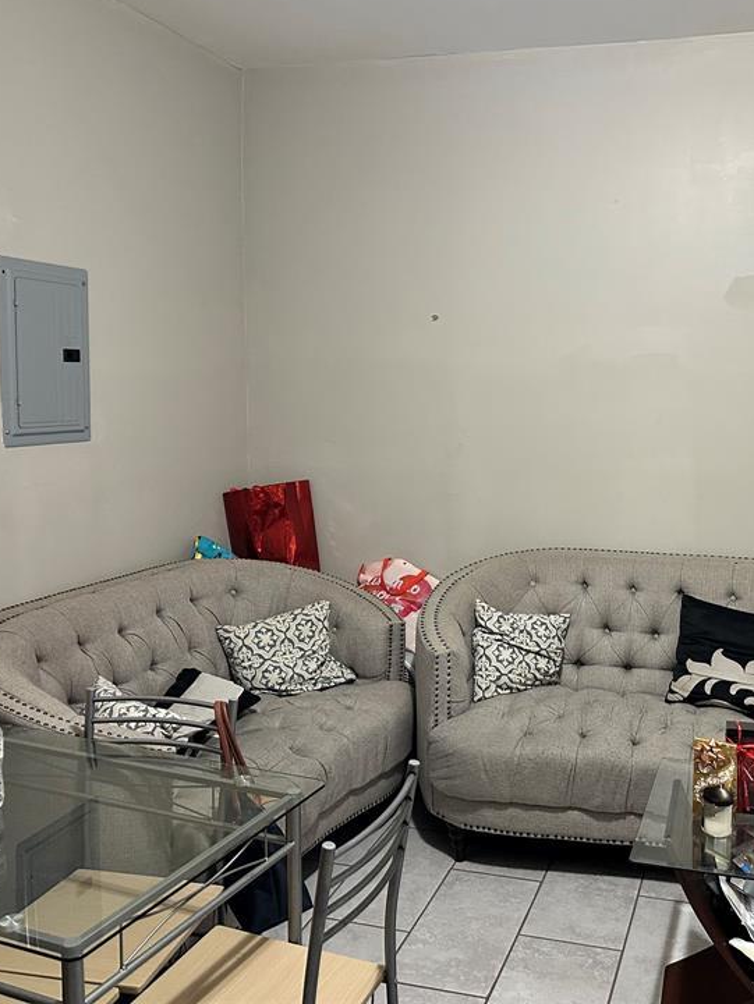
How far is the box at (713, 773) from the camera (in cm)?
244.1
